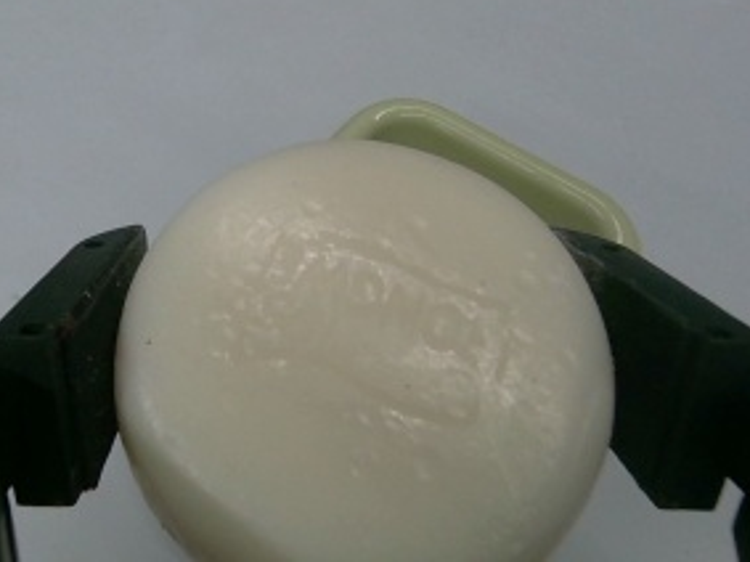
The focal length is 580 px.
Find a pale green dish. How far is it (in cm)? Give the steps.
Pixel: (412, 123)
Endpoints: (362, 111), (630, 220)
Span in pixels = √((630 − 362)² + (220 − 111)²) = 289 px
Actual span ≈ 7.6 cm
Distance = focal length × actual span ÷ span in pixels = 580 × 7.6 ÷ 289 = 15.3 cm
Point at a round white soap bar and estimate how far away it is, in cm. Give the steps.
Pixel: (364, 369)
Endpoints: (117, 351), (608, 351)
Span in pixels = 608 − 117 = 491 px
Actual span ≈ 6.0 cm
Distance = focal length × actual span ÷ span in pixels = 580 × 6.0 ÷ 491 = 7.1 cm
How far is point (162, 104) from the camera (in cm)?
21.5
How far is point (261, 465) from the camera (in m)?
0.063
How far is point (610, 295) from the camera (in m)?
0.081
